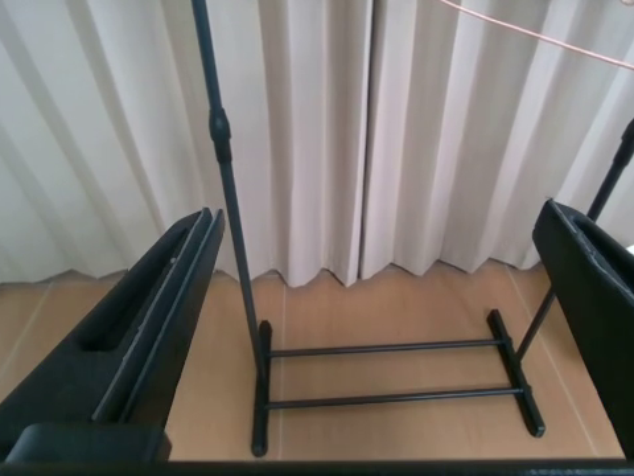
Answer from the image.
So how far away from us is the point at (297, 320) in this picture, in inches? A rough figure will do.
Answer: That's 56 inches.
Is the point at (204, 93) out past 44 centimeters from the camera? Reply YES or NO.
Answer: YES.
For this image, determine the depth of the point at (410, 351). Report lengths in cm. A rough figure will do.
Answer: The depth is 132 centimeters.
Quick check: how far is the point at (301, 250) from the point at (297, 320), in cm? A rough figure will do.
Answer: They're about 23 centimeters apart.
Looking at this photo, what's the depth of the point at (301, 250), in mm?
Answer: Depth: 1401 millimeters.
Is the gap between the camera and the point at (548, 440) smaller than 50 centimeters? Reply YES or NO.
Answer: NO.
